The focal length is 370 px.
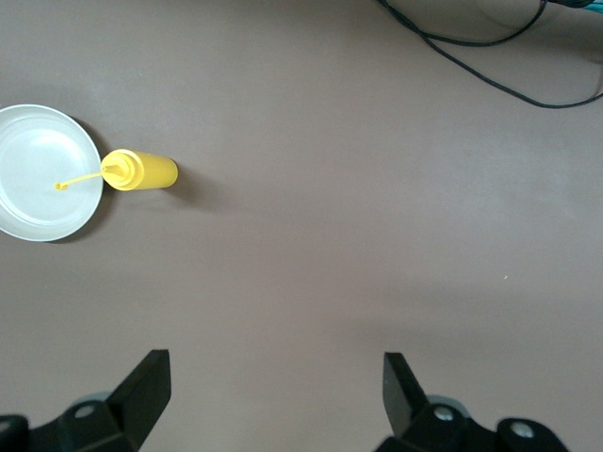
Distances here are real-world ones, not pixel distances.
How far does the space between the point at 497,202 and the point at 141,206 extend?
1.828 feet

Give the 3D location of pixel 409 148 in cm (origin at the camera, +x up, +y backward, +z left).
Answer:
(12.2, -56.0, -16.2)

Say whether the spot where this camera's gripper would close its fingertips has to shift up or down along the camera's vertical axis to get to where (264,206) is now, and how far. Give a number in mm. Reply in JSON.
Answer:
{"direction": "up", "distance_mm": 92}

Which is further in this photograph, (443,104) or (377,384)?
(377,384)

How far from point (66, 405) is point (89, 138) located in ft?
1.443

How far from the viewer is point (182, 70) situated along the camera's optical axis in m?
0.537

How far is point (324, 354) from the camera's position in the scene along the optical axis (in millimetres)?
597

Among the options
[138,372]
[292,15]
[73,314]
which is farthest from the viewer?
[73,314]

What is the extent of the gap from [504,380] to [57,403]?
0.747 metres

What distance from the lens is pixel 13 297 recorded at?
0.576 m

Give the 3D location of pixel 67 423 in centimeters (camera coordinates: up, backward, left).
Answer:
(-5.5, -10.1, 6.6)

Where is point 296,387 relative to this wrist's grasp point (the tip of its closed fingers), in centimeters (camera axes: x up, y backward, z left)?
(-20.6, -44.0, 0.2)

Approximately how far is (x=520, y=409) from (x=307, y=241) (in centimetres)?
46.5

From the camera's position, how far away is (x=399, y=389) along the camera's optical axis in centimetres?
12.0

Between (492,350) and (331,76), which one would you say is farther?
(492,350)

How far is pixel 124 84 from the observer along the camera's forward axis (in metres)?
0.539

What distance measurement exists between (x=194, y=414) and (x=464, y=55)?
717mm

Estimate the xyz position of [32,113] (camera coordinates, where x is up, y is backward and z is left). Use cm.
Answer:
(16.6, -52.6, 39.5)

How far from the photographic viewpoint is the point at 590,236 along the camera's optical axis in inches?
22.91

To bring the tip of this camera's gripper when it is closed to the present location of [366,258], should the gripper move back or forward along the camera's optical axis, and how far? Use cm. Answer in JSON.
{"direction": "forward", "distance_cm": 41.5}

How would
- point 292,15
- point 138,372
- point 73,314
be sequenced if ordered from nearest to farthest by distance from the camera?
point 138,372, point 292,15, point 73,314

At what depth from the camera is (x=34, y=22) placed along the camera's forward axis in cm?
52.7

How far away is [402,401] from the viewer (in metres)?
0.118

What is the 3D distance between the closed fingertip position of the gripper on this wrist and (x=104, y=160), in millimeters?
353

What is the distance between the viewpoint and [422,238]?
57.7cm

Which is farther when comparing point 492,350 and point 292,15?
point 492,350

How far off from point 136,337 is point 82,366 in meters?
0.104
